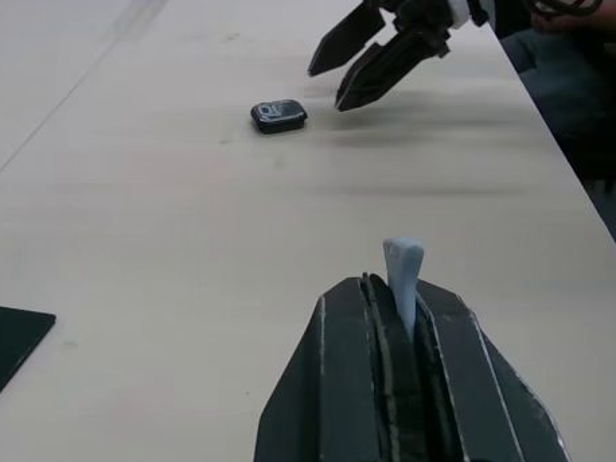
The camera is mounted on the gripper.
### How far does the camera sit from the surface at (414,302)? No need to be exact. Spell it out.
Eight centimetres

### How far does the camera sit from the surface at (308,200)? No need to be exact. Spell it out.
Thirty-four centimetres

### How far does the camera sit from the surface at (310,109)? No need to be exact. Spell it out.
Forty-four centimetres

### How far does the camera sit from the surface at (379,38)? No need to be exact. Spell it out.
Forty-eight centimetres

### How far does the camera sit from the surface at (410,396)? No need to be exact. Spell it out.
Six centimetres

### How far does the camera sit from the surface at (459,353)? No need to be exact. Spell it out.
Seven centimetres

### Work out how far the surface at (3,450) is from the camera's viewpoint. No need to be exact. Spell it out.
Twenty-one centimetres

